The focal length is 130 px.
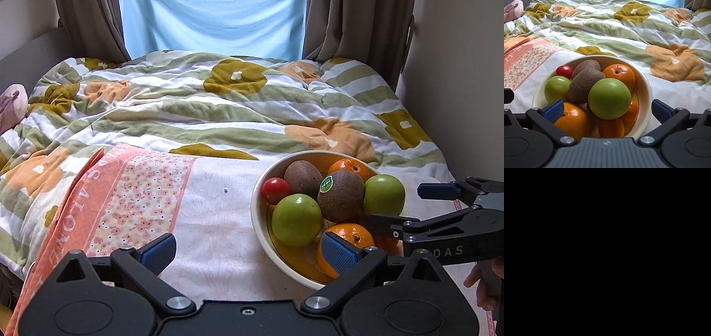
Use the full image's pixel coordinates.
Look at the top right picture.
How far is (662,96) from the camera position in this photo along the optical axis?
0.240 meters

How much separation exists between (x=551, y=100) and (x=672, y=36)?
0.635 meters

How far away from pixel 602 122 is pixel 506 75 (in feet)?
1.071

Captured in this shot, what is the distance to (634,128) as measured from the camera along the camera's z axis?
187 millimetres

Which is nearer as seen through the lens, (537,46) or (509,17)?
(537,46)

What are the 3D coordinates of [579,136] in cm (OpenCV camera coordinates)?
(-3.6, 7.1, 17.1)

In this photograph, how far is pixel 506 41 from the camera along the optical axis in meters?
0.738

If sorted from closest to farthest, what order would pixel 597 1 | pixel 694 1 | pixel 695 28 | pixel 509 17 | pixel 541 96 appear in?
1. pixel 541 96
2. pixel 695 28
3. pixel 694 1
4. pixel 509 17
5. pixel 597 1

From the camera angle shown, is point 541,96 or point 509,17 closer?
point 541,96

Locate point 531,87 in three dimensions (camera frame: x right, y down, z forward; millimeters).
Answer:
(-178, 12, 284)

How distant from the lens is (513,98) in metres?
0.140

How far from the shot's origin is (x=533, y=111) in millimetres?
84

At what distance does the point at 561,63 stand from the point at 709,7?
1082 mm

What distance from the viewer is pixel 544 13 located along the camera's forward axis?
94.7 cm

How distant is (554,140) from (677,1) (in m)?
1.450

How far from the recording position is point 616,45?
633 mm

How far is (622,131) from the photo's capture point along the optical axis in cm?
17.7
